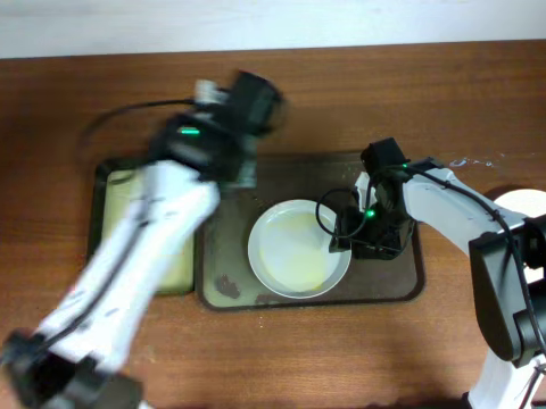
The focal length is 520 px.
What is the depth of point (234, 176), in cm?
50.5
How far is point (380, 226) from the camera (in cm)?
79.8
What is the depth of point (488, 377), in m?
0.618
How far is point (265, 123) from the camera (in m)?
0.576
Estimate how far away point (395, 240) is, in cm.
85.5
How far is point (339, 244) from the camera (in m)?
0.835
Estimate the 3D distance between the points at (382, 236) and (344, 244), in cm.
6.5
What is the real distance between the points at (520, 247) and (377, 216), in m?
0.295
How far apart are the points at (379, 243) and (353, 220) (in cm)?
5.5
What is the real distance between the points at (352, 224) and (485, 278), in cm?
35.0
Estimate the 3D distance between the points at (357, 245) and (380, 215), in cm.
7.0
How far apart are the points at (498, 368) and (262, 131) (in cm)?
37.4
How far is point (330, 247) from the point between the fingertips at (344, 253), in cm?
3.3
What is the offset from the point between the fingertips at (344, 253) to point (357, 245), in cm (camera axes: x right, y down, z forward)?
1.4, -2.1, -8.0
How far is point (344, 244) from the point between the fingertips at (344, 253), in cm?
8.8
